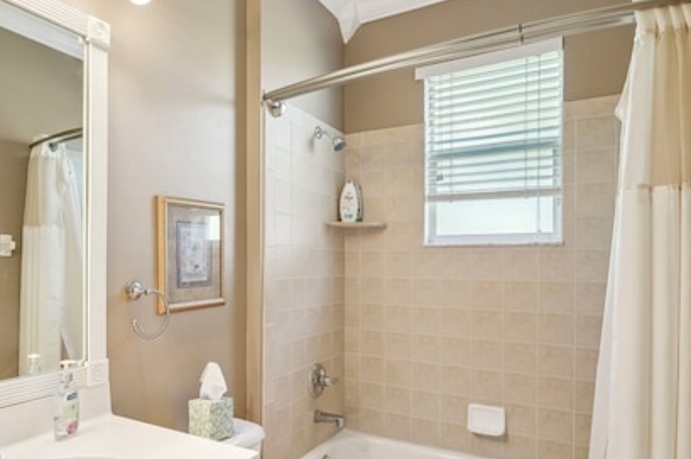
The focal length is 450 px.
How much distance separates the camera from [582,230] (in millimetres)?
2219

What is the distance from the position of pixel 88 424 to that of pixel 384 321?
1.67 m

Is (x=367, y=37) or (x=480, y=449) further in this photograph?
(x=367, y=37)

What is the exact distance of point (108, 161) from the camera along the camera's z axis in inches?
50.7

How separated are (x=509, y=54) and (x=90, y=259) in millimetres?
2133

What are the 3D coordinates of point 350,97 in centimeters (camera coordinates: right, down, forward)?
(0, -74, 270)

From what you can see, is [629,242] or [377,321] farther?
[377,321]

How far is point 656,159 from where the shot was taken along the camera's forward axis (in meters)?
1.44

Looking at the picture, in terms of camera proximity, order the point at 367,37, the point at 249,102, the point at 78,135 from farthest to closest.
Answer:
1. the point at 367,37
2. the point at 249,102
3. the point at 78,135

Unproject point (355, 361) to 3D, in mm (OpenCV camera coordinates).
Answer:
(44, 756, 2539)

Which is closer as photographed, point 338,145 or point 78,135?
point 78,135

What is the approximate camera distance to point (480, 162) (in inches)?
97.2

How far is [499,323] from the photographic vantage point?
7.59 ft

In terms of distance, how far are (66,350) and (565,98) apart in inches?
90.6

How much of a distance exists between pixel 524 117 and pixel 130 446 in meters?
2.22

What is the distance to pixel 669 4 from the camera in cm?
146

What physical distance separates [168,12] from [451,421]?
2215 mm

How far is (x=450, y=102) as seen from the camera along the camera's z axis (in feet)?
8.35

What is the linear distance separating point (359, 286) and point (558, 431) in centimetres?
115

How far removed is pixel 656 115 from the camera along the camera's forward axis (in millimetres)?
1451

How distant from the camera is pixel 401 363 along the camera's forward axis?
246cm

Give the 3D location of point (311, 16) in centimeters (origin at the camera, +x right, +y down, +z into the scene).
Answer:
(-19, -105, 237)

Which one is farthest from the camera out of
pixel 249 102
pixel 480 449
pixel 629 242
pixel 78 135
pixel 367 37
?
pixel 367 37
